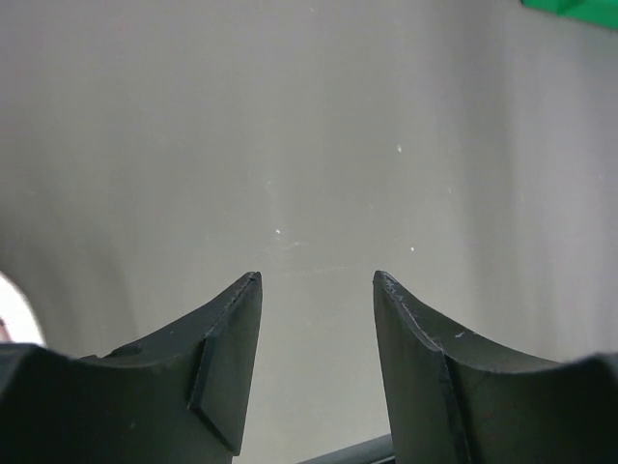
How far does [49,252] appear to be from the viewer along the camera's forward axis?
0.29m

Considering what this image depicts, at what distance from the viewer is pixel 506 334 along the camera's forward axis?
0.46 metres

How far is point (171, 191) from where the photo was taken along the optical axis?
0.32 metres

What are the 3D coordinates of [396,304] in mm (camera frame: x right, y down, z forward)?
(23, 21, 107)

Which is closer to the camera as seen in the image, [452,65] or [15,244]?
[15,244]

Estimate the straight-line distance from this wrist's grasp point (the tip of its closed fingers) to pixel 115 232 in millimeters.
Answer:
222

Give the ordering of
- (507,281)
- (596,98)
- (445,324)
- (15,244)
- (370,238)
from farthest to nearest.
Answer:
(596,98) > (507,281) > (370,238) > (15,244) > (445,324)

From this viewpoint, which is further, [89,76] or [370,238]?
[370,238]

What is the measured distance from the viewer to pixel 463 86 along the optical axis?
0.42 m

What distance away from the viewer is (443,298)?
0.42 m

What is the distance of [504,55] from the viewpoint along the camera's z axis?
0.44 m

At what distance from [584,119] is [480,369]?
1.906ft

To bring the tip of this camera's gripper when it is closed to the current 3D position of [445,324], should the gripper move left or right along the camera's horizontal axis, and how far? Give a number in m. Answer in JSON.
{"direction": "right", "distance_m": 0.031}

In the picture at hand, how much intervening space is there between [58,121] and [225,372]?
0.28 meters

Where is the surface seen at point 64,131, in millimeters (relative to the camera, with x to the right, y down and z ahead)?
(-192, -77, 287)

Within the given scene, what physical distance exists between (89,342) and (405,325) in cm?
29.2

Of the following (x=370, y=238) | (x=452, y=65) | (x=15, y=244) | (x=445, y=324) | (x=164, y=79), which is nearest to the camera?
(x=445, y=324)

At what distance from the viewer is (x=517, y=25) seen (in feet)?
1.47

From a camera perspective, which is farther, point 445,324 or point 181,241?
point 181,241

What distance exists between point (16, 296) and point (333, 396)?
0.28 m

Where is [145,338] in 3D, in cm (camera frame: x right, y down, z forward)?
(-3.7, 2.3, 8.2)

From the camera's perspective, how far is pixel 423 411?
0.08m

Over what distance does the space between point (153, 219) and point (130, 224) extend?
0.02m

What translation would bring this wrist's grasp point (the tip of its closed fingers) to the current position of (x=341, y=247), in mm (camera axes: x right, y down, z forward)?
(26, -4, 224)

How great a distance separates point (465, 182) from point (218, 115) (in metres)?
0.28

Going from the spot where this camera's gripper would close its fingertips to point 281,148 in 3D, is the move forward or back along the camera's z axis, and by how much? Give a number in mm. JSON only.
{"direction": "forward", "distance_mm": 200}

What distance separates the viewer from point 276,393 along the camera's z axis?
353 mm
